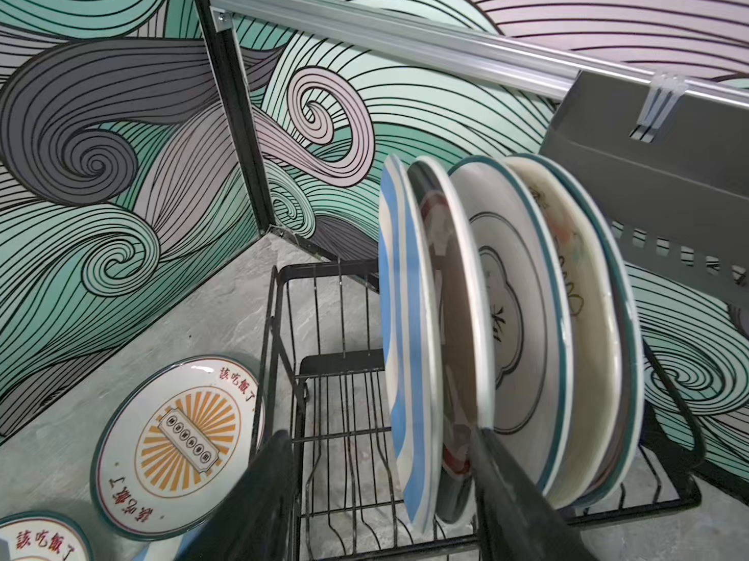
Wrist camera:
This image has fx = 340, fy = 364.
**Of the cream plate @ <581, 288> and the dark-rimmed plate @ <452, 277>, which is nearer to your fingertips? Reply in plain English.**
Pretty sure it's the dark-rimmed plate.

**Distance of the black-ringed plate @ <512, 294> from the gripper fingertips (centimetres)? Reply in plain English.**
Around 12.4 cm, I'd say.

